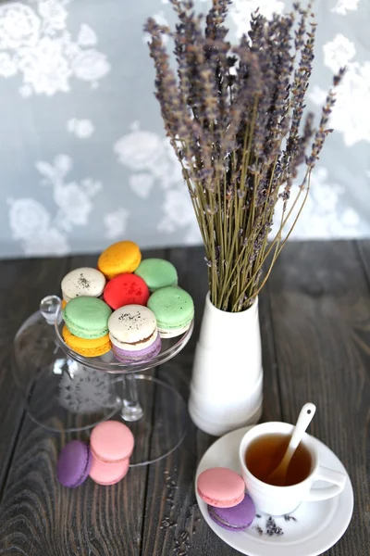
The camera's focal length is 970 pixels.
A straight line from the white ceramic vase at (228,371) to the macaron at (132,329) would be 0.12 meters long.
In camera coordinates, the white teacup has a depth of 0.88 meters.
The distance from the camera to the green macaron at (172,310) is 0.91 meters.
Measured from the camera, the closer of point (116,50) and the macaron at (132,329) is the macaron at (132,329).
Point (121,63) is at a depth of 1.11 meters.
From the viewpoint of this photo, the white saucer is 0.92 meters away.
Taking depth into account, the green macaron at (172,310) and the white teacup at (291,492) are 0.20 meters apart.
